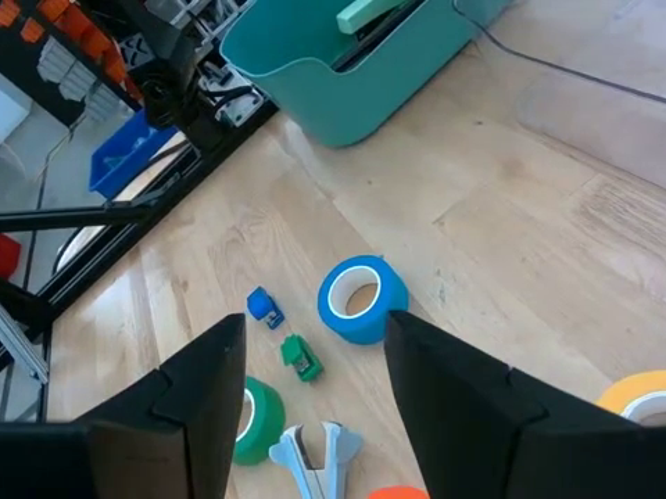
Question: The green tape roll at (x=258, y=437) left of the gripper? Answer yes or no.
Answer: Yes

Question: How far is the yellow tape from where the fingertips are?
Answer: 186 millimetres

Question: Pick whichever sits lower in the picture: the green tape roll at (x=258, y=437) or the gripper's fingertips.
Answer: The green tape roll at (x=258, y=437)

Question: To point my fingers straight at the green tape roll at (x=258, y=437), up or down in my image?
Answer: Down

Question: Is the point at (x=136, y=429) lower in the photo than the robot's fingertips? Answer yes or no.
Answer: Yes

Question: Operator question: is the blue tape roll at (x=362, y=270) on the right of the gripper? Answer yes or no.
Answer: Yes

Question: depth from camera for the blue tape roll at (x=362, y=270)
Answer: 335 millimetres

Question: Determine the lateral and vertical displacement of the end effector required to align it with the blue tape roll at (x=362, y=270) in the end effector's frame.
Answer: 56 millimetres right, 74 millimetres down

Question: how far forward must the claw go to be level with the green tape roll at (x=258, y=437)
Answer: 153 millimetres

